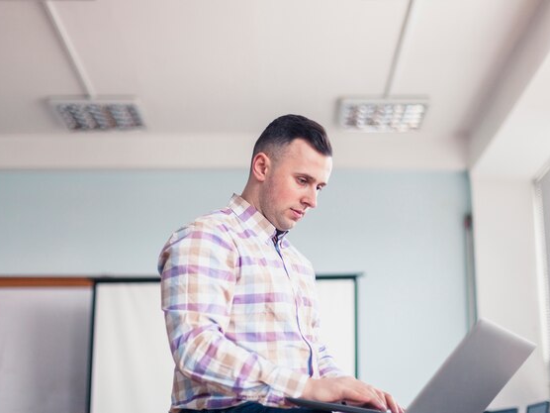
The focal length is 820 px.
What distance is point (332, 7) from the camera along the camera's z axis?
345 cm

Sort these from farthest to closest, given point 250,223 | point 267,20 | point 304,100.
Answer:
point 304,100, point 267,20, point 250,223

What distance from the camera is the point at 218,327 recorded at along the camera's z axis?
1.36m

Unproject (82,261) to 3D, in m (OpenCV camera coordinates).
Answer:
(-1.14, 0.33, 4.84)

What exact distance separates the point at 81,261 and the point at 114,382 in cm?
81

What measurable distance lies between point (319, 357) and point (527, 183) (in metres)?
3.47

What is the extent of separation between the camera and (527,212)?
15.6 ft

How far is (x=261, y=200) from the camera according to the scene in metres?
1.61

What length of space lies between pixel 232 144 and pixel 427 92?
1.25 metres

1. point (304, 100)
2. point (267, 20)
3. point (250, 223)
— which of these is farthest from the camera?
point (304, 100)

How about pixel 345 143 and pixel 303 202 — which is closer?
pixel 303 202

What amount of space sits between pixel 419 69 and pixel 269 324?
9.27ft

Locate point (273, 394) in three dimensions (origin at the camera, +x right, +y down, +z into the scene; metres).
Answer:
(0.00, 0.30, 1.31)

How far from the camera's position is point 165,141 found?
4939mm

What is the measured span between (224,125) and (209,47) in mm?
987

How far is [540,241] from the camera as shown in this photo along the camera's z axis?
469 centimetres

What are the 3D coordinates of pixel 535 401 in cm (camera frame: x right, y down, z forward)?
(141, 106, 445)

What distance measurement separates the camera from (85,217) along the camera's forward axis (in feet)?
16.2

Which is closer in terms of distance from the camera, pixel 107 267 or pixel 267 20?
pixel 267 20

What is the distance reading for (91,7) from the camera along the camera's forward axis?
3489mm

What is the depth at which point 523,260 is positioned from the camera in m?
4.71

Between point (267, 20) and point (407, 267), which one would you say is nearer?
point (267, 20)

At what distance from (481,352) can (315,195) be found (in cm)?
43
